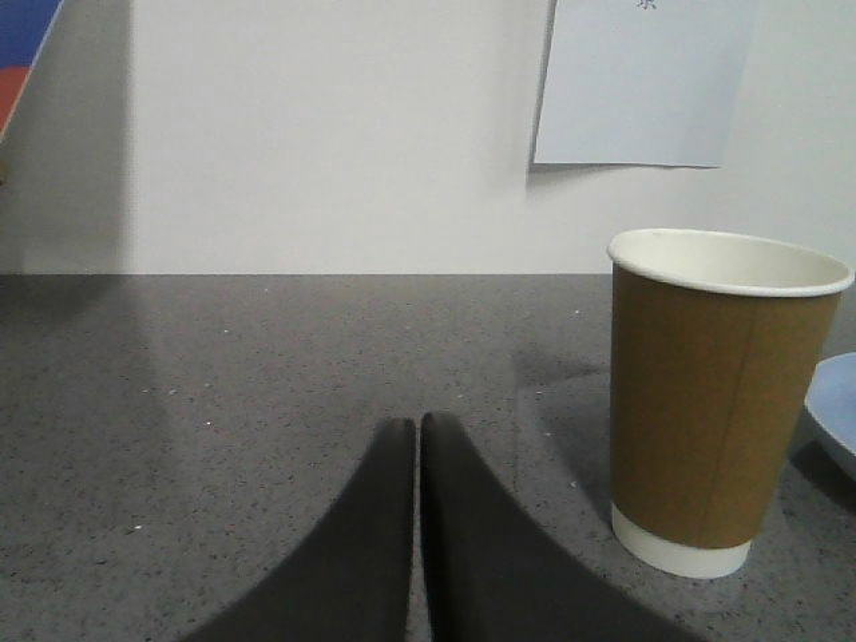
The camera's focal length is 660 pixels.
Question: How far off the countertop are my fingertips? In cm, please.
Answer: About 12.7 cm

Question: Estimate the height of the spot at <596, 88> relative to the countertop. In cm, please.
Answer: About 18.8 cm

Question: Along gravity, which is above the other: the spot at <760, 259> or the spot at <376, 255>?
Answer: The spot at <760, 259>

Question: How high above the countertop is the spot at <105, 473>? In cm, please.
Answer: About 0.0 cm

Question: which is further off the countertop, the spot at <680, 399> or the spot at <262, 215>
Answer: The spot at <680, 399>

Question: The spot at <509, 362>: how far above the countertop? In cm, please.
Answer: About 0.0 cm

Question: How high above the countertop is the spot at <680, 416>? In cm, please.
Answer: About 7.4 cm

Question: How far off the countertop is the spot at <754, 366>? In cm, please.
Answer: About 10.0 cm

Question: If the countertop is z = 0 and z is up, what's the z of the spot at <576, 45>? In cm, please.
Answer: About 22.6 cm

